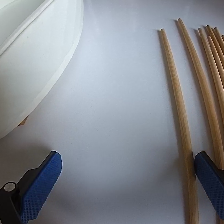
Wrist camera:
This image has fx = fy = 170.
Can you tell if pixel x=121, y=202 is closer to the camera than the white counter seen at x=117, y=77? Yes
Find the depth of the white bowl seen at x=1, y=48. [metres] 0.067 m from the camera.
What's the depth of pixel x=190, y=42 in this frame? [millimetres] It's about 148 mm away.
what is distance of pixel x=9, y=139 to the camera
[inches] Estimated at 5.5 in.
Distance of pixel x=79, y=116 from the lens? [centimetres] Roughly 13.7 cm from the viewpoint.
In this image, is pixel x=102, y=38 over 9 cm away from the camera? Yes
